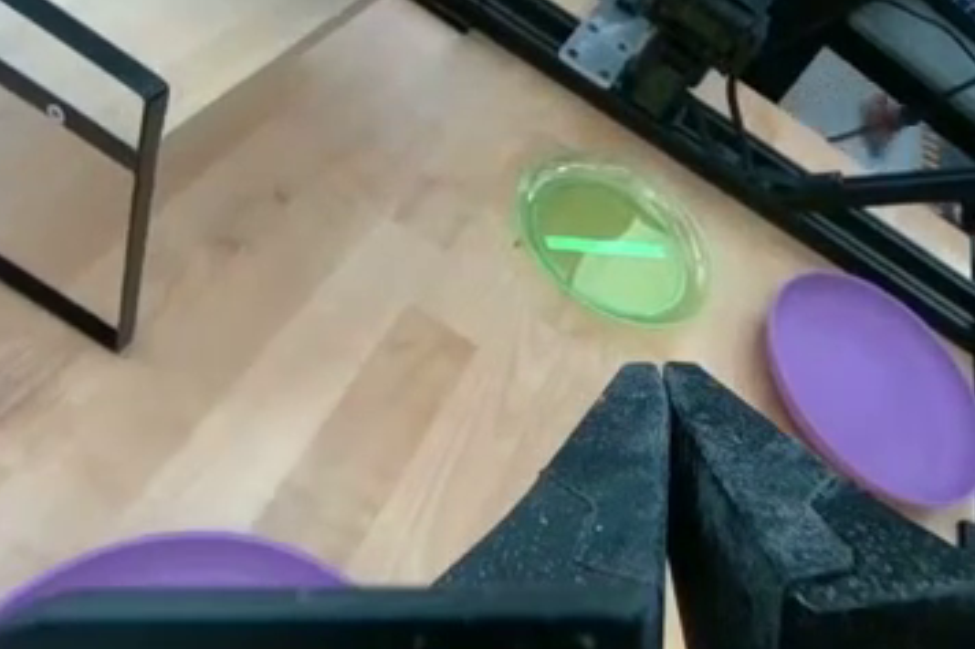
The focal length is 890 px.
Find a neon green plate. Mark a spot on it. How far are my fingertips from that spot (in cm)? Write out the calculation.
Where the fingertips would meet: pixel (670, 410), depth ~ 11.0 cm
Neon green plate: pixel (609, 234), depth ~ 64.0 cm
Ahead = object depth - fingertip depth = 64.0 - 11.0 = 53.0 cm
Right of the fingertips ~ 0.5 cm
Down from the fingertips ~ -3.4 cm
Straight-line distance = sqrt(ahead**2 + right**2 + down**2) = sqrt(53.0**2 + 0.5**2 + (-3.4)**2) = 53.1 cm
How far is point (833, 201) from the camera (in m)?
0.728
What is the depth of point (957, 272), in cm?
80.2
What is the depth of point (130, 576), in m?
0.348
